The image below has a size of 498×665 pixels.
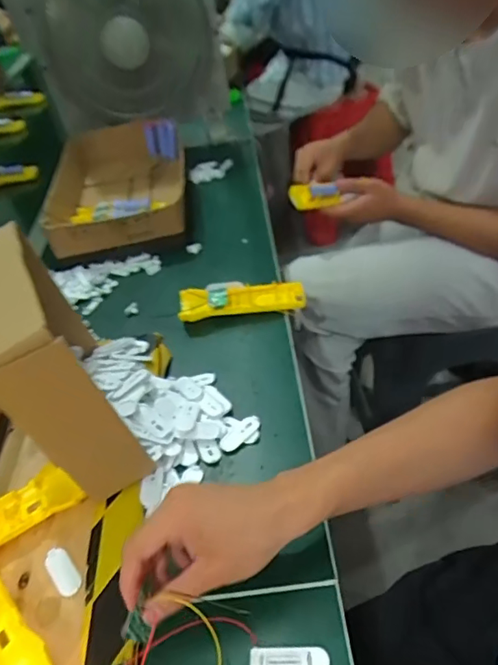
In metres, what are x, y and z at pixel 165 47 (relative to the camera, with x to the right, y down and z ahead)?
(-0.149, -0.508, 0.951)

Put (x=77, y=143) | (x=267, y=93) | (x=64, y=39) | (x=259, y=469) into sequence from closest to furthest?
(x=259, y=469) → (x=64, y=39) → (x=77, y=143) → (x=267, y=93)

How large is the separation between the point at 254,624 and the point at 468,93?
2.524 ft

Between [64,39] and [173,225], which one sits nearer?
[173,225]

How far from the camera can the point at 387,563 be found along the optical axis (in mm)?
1110

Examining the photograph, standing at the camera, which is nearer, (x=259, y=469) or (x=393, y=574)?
(x=259, y=469)

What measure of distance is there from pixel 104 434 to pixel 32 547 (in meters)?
0.132

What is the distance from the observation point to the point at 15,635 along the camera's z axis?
37.3 cm

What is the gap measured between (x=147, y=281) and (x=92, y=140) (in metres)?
0.480

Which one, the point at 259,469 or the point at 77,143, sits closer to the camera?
the point at 259,469

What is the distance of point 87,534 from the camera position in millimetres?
456

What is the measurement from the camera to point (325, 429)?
1057 mm

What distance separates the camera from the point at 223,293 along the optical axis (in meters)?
0.669

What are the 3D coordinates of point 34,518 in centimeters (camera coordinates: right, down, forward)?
(-19.6, 17.0, 46.0)

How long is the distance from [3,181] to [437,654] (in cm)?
115.7

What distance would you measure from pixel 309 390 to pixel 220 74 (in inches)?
25.96

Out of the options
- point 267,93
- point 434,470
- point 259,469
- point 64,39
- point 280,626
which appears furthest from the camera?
point 267,93

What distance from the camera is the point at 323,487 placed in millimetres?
391

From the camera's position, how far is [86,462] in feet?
1.441

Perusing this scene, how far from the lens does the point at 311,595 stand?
0.403 m

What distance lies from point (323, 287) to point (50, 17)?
0.695 meters

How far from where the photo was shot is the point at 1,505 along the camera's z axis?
466mm

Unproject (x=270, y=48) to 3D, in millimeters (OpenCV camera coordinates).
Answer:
(79, -1051, 1980)
